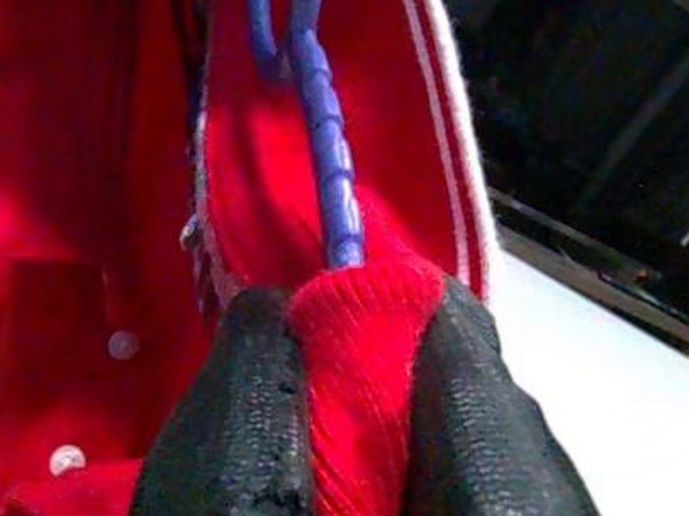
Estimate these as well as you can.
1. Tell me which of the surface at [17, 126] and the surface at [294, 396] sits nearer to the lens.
surface at [294, 396]
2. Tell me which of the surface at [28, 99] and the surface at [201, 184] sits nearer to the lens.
surface at [201, 184]
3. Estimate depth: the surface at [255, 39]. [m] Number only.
0.128
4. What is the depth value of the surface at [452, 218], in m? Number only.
0.123
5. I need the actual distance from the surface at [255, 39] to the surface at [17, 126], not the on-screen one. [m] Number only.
0.099
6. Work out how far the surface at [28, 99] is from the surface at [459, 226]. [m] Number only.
0.138
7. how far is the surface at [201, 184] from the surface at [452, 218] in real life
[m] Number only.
0.051
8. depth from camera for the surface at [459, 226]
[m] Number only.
0.122
